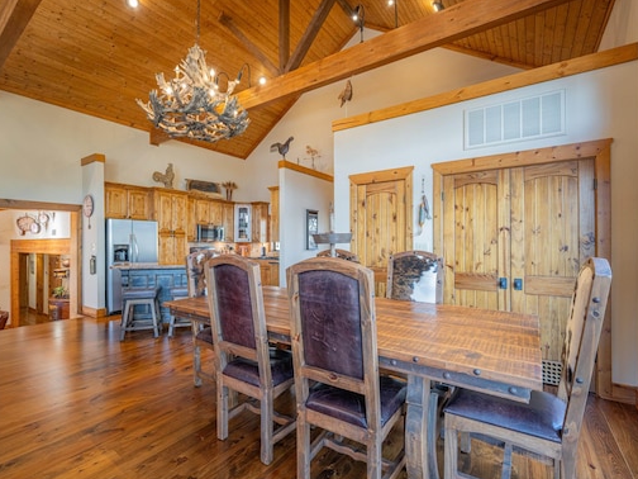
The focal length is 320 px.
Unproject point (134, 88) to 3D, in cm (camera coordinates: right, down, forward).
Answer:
(-354, -290, 605)

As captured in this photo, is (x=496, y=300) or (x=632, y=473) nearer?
(x=632, y=473)

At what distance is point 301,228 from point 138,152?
13.1 ft

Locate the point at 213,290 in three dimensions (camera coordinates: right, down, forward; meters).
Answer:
(-0.66, 0.32, 1.99)

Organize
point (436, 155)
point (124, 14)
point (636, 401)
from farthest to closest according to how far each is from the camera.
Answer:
point (124, 14) > point (436, 155) > point (636, 401)

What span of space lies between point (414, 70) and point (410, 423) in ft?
22.2

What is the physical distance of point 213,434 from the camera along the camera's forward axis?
220 centimetres

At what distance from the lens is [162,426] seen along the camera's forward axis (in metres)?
2.28

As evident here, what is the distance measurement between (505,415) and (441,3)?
510cm

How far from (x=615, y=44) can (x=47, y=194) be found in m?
8.18

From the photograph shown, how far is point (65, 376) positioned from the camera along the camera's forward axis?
308cm

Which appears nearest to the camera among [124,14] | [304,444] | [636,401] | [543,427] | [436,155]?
[543,427]

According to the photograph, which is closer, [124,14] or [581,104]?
[581,104]

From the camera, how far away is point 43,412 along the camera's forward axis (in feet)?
7.99

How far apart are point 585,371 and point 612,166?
2.42 m

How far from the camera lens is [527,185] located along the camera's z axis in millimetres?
3198

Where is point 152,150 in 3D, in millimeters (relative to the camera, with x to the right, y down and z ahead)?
(-3806, -2038, 7220)

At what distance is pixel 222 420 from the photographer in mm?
2131

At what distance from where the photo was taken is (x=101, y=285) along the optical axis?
5.75 metres

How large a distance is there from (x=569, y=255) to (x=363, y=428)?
2668 mm

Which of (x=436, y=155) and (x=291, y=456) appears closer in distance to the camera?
(x=291, y=456)

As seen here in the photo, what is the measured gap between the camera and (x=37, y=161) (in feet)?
17.8

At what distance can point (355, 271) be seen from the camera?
1.37 meters
